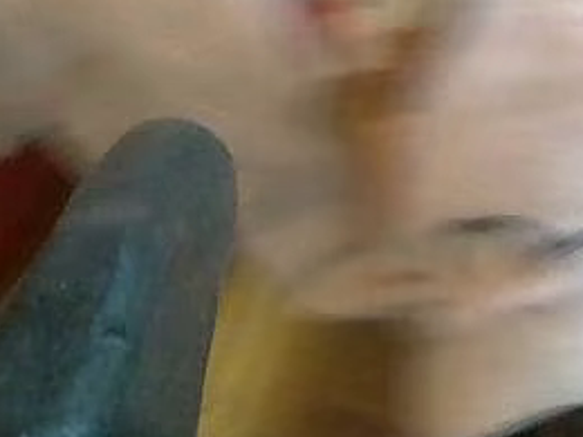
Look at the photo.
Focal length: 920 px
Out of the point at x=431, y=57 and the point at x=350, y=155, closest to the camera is the point at x=431, y=57.
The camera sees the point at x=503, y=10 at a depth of twenty-two centimetres.
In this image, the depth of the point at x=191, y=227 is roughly nine centimetres.
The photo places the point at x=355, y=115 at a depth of twenty-seven centimetres.
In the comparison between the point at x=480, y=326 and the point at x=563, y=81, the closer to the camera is the point at x=563, y=81.
